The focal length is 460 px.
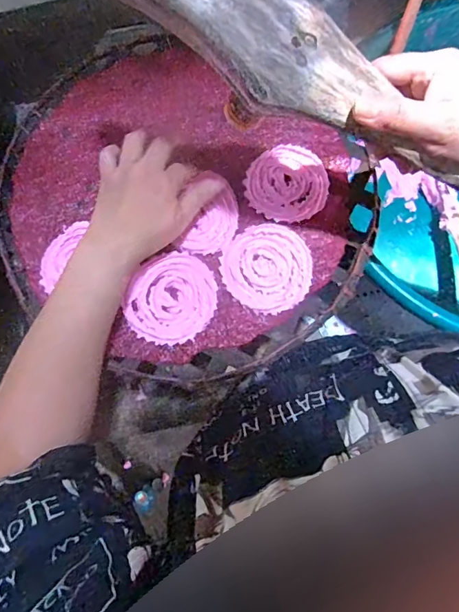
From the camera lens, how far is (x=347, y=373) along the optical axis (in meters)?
0.36

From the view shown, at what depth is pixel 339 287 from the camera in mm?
428

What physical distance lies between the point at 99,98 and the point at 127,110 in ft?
0.12

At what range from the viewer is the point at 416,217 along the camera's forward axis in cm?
65.2

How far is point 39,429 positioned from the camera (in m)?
0.32

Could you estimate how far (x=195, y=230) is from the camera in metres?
0.45

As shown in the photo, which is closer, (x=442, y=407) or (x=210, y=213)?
(x=442, y=407)

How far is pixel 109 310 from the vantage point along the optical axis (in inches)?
14.75

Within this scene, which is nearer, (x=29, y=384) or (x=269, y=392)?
(x=29, y=384)

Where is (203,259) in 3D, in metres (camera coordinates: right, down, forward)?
(-0.025, -0.046, 0.438)

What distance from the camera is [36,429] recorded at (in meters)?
0.32

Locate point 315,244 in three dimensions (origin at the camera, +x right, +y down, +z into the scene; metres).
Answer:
(0.082, -0.061, 0.440)

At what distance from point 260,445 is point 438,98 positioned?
24.7cm

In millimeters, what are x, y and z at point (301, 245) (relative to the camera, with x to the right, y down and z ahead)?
(68, -59, 435)

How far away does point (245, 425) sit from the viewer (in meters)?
0.34

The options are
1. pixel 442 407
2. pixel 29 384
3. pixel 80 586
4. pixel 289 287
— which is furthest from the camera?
pixel 289 287

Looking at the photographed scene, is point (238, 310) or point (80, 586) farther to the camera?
point (238, 310)

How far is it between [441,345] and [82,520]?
0.885 ft

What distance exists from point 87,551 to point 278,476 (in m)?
0.11

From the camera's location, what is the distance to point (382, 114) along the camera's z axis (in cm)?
26.2

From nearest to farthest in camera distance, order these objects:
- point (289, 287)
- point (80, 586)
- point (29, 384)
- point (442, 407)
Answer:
point (80, 586) < point (442, 407) < point (29, 384) < point (289, 287)

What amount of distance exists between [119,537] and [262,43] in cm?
29.4

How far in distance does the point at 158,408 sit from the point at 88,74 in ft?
1.39
